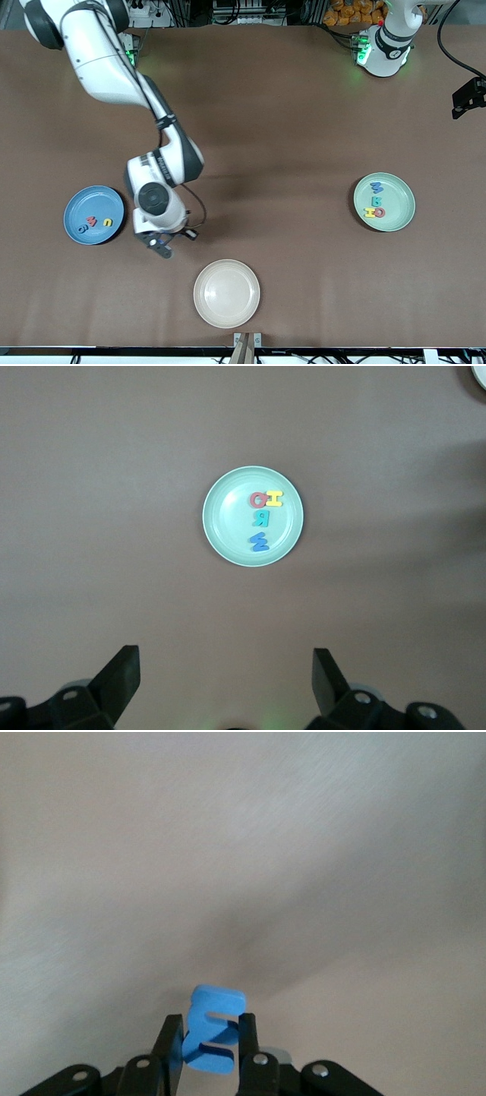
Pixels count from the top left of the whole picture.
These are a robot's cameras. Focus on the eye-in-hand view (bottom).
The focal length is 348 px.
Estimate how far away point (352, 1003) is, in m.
0.21
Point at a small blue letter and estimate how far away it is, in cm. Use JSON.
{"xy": [216, 1001], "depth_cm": 14.6}
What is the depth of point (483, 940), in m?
0.21
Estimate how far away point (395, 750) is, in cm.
19.1
